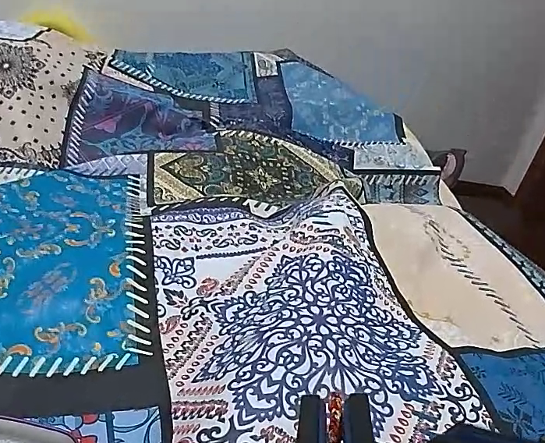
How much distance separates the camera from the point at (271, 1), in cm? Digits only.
142.7
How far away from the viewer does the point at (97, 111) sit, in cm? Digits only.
60.9
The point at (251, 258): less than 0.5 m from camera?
yes
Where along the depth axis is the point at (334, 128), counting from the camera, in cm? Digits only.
75.4
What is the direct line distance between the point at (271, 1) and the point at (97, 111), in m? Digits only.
1.012
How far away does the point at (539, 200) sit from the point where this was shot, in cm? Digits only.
196.8
